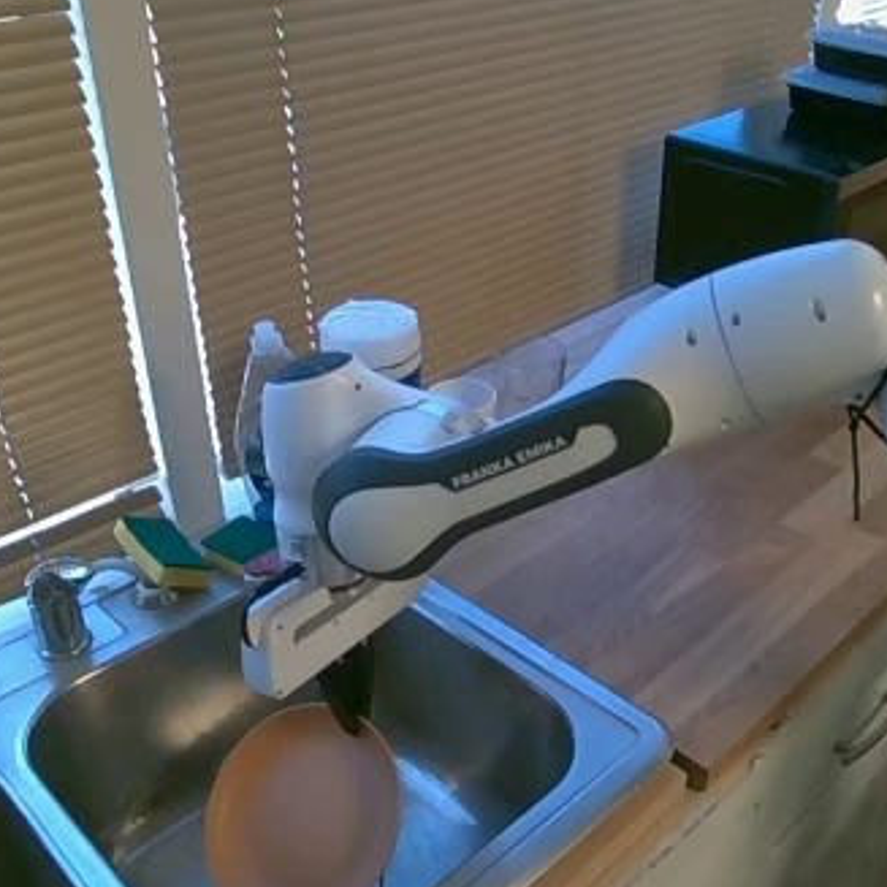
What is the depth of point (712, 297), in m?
0.732
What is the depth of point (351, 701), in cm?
96.1
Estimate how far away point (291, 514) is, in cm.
86.6
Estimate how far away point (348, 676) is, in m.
0.951
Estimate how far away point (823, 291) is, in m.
0.695
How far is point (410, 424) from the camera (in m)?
0.810
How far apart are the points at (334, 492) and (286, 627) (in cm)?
16.2
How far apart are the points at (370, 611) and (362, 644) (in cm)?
3.3
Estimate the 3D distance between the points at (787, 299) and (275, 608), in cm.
45.0
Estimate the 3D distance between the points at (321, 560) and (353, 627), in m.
0.092
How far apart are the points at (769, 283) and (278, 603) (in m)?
0.445
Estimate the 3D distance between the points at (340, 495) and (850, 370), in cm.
35.1
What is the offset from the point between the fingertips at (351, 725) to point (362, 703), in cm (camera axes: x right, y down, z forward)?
1.1, -2.3, -1.3
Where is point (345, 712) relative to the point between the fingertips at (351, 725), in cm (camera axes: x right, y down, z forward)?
-0.2, -1.8, -2.3
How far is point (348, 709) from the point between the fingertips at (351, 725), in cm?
3.5
